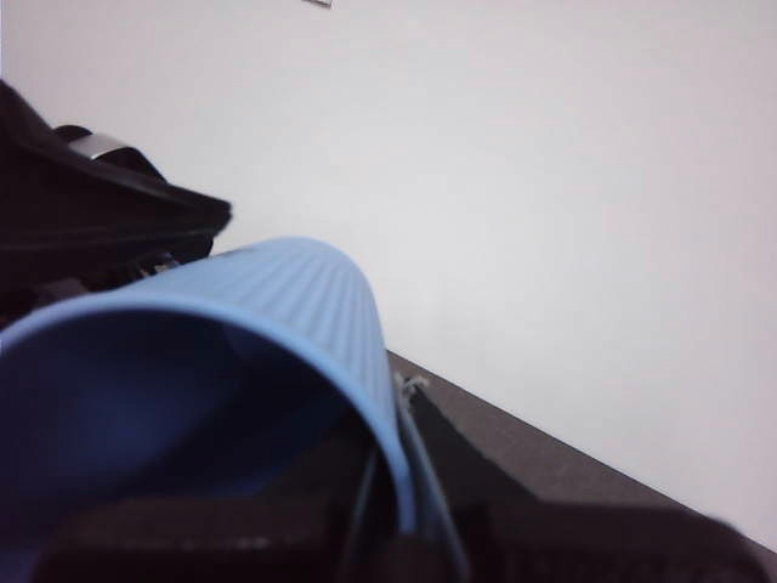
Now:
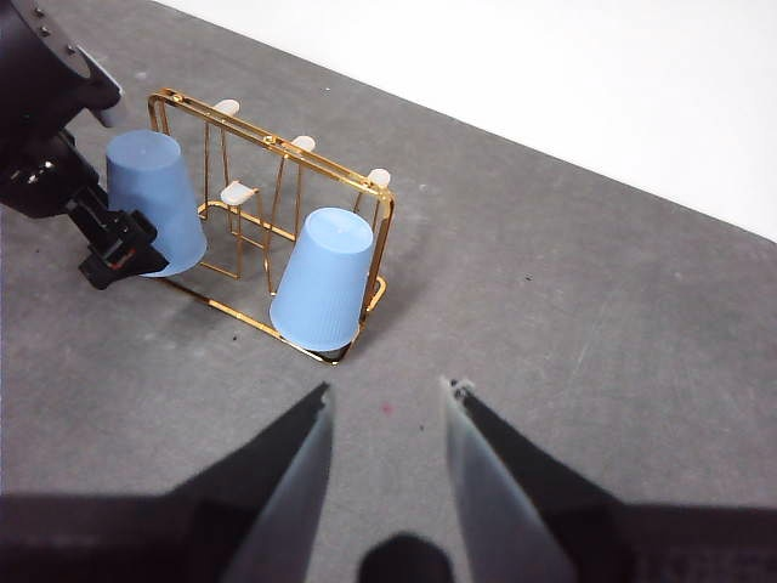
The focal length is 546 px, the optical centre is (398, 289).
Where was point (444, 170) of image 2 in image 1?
hidden
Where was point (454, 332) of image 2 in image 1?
out of view
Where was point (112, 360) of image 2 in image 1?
out of view
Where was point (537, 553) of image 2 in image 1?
on the gripper
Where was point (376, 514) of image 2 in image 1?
out of view
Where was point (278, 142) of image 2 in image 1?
hidden
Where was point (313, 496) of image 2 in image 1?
on the gripper
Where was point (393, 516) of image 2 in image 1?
out of view
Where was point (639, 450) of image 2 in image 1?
out of view
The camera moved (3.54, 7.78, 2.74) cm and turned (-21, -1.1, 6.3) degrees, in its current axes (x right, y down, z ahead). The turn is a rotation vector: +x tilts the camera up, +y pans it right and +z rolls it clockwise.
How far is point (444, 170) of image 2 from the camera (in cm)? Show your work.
Same point in image 1: hidden, so can't triangulate
Estimated depth: about 75.6 cm
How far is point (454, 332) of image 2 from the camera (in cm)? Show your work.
Same point in image 1: out of view, so can't triangulate
Estimated depth: about 57.6 cm
